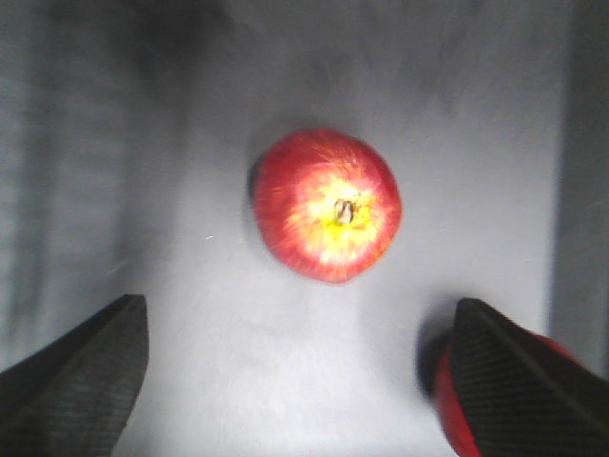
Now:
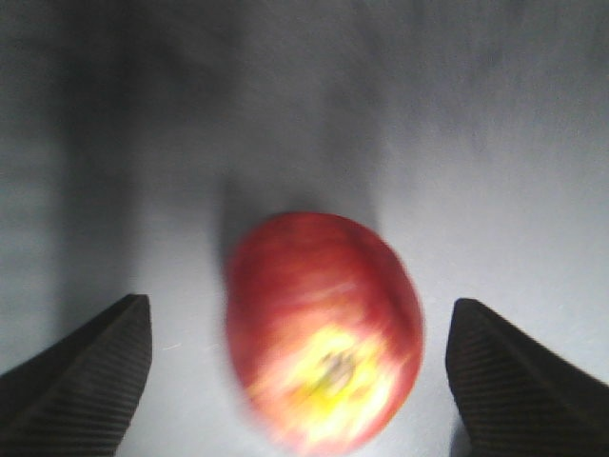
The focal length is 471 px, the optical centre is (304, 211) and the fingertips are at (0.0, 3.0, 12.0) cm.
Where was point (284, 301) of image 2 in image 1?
[307, 165]
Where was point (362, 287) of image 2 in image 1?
[360, 160]
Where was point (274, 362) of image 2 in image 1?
[300, 204]
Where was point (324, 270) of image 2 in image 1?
[334, 149]
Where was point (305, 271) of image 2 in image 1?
[322, 150]
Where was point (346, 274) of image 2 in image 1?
[350, 152]
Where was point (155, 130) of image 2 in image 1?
[209, 70]
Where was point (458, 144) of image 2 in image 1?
[430, 101]
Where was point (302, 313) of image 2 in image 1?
[320, 172]
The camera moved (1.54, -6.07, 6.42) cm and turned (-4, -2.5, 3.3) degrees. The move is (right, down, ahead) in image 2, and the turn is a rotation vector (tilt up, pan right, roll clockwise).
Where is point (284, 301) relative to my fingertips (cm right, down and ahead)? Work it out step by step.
Same point in image 1: (307, 165)
Lens distortion: small
Corrected for the turn = (307, 165) rotated by (4, 2.5, -3.3) degrees = (324, 131)
Parallax in y = 131 - 301 = -170 px
Pixels from centre = 131 - 211 = -80 px
Depth = (focal length * move down - pixels from centre * move ahead) / parallax = (471 * (-6.07) - (-80) * 6.42) / (-170) = (-2858.97 - (-513.6)) / (-170) = -2345.37 / (-170) = 13.8 cm
Right of the camera = (x - centre x) * depth / focal length = (284 - 304) * 13.8 / 471 = -0.6 cm
Down from the camera = (y - centre y) * depth / focal length = (301 - 211) * 13.8 / 471 = 2.6 cm
From the fingertips = (right, down, depth) - fingertips = (-0.6, 2.6, 13.8) - (0.0, 3.0, 12.0) = (-0.6, -0.4, 1.8) cm
Between the fingers? no
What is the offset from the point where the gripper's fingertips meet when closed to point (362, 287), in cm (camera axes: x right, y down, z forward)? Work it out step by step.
Same point in image 1: (360, 160)
Lens distortion: small
Corrected for the turn = (360, 160) rotated by (4, 2.5, -3.3) degrees = (378, 122)
Parallax in y = 122 - 287 = -165 px
Pixels from centre = 122 - 211 = -89 px
Depth = (focal length * move down - pixels from centre * move ahead) / parallax = (471 * (-6.07) - (-89) * 6.42) / (-165) = (-2858.97 - (-571.38)) / (-165) = -2287.59 / (-165) = 13.9 cm
Right of the camera = (x - centre x) * depth / focal length = (362 - 304) * 13.9 / 471 = 1.7 cm
Down from the camera = (y - centre y) * depth / focal length = (287 - 211) * 13.9 / 471 = 2.2 cm
From the fingertips = (right, down, depth) - fingertips = (1.7, 2.2, 13.9) - (0.0, 3.0, 12.0) = (1.7, -0.8, 1.9) cm
Between the fingers? no
